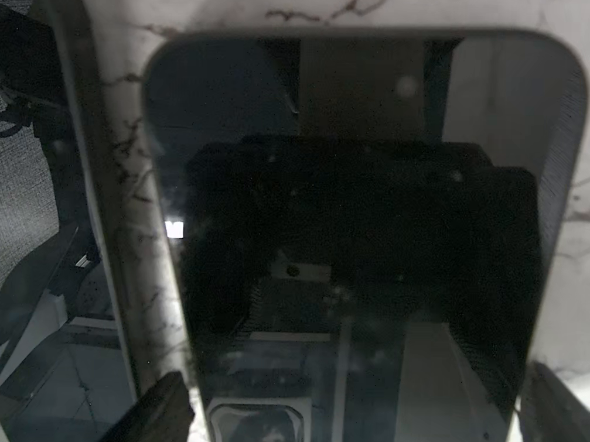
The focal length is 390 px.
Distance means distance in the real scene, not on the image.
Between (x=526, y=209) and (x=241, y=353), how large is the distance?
65 millimetres

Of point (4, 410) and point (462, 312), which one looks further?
point (4, 410)

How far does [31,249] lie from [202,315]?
3.5cm

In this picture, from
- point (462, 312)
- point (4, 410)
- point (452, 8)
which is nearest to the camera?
point (452, 8)

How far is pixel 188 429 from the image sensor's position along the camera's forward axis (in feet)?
0.35

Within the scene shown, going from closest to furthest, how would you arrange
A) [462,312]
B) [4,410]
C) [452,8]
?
1. [452,8]
2. [462,312]
3. [4,410]

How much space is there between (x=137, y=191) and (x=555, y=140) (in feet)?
0.26

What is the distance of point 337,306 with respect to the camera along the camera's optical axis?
0.08m

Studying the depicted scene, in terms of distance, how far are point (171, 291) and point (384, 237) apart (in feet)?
0.17

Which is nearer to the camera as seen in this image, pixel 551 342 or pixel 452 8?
pixel 452 8

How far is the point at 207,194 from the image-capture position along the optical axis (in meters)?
0.07

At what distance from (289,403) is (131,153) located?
0.202 feet

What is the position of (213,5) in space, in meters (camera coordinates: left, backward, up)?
(0.014, -0.065, 0.034)

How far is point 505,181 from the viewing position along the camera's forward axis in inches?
2.64

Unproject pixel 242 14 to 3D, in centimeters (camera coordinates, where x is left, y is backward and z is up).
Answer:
(0.9, -6.5, 3.3)

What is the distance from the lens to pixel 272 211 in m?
0.07

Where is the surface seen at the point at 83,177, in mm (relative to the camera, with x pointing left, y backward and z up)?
(37, -74, 8)

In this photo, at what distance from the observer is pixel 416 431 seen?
0.315ft

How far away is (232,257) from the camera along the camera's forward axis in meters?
0.08

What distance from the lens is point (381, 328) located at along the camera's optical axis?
83 millimetres

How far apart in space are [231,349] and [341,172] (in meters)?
0.04

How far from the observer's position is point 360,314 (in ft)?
0.27
